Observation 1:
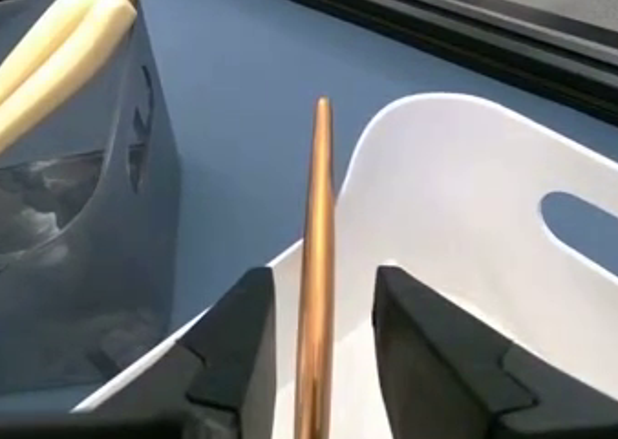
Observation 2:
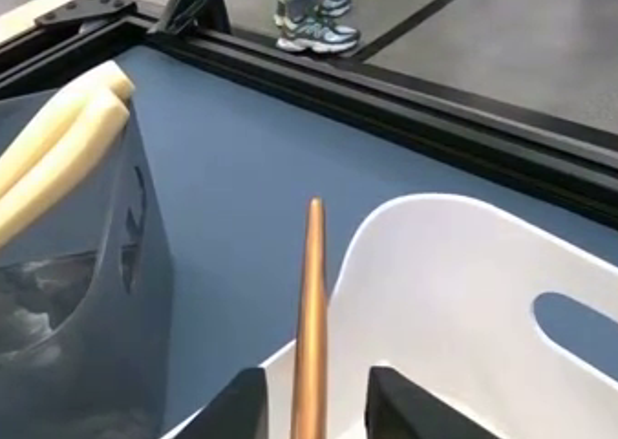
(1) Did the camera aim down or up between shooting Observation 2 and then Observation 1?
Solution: down
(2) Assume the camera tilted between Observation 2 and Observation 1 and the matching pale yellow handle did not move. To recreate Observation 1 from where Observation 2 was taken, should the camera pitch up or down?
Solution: down
